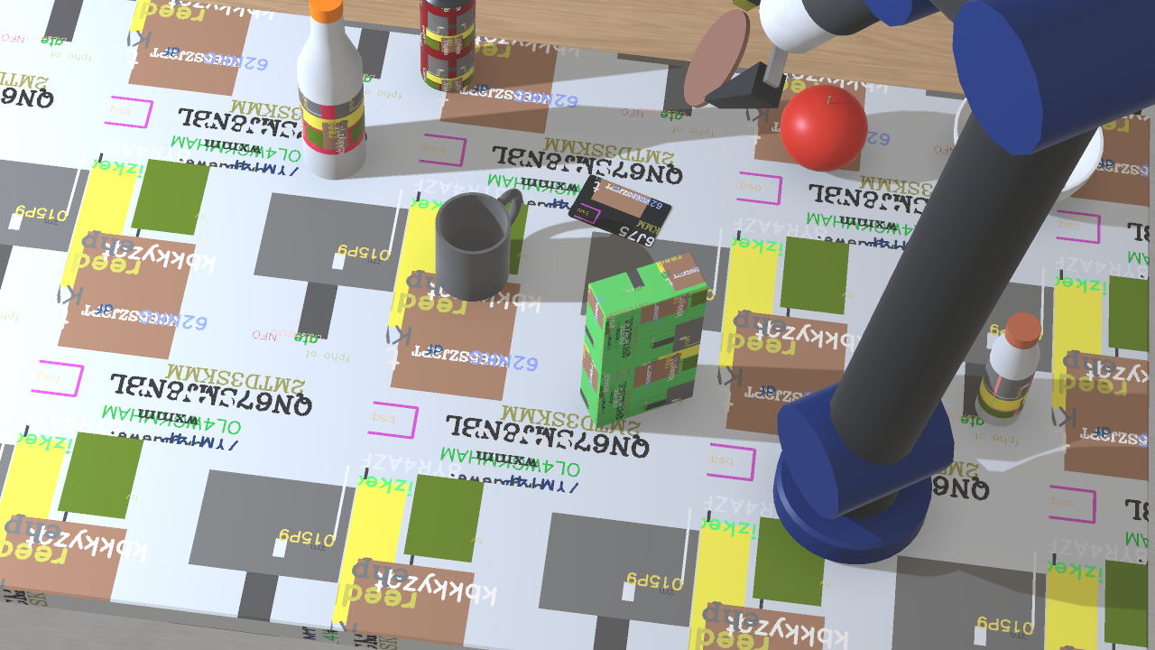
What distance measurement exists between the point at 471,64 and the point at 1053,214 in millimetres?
578

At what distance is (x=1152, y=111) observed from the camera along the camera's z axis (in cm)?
366.0

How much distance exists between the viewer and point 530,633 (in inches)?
90.83

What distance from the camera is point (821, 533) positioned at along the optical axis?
7.652 ft

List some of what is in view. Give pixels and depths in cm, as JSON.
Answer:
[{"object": "card", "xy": [620, 210], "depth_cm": 255.3}, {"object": "mug", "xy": [475, 244], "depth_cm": 252.2}]

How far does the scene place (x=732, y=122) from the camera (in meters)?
2.62

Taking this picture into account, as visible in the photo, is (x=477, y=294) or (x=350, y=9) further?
(x=350, y=9)

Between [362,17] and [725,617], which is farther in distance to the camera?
[362,17]

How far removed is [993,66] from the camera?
1.71 m

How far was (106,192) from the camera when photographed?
2.54m

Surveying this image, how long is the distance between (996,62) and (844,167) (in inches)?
35.14

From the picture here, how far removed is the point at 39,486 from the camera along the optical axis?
7.764 ft

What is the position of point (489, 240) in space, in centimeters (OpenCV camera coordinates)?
(-8.2, -7.9, 251.6)

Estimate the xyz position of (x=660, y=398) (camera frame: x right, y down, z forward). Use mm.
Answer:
(75, 66, 2423)

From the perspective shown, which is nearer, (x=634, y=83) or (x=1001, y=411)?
(x=1001, y=411)

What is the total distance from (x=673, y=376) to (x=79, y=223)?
58.3cm

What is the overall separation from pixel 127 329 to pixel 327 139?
255mm

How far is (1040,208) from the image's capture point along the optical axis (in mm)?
1845
